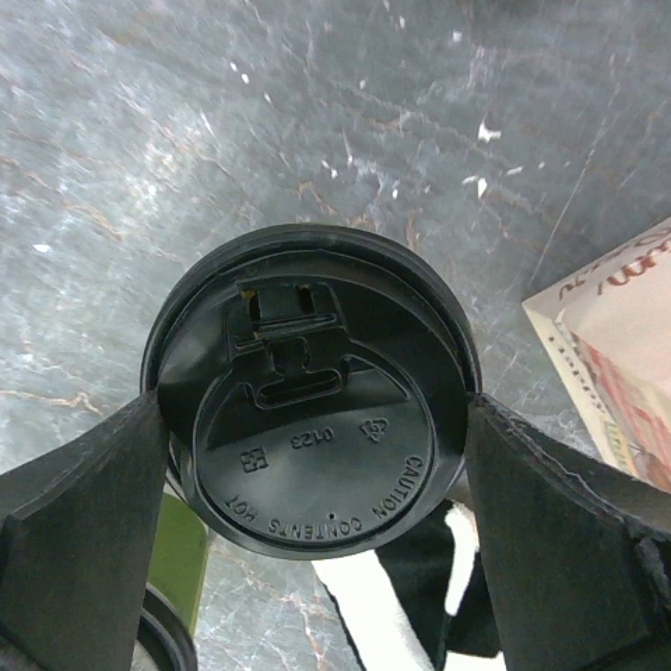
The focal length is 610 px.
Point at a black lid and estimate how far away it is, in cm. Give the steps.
Pixel: (311, 373)
Endpoints: (266, 229), (365, 549)
Size in pixels = sqrt((365 - 266)^2 + (549 - 229)^2) = 335 px
Physical size ≈ 8.2 cm
Distance = focal length * physical size / size in pixels = 610 * 8.2 / 335 = 14.9 cm
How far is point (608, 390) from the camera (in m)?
0.22
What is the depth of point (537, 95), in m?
0.28
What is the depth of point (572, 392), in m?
0.32
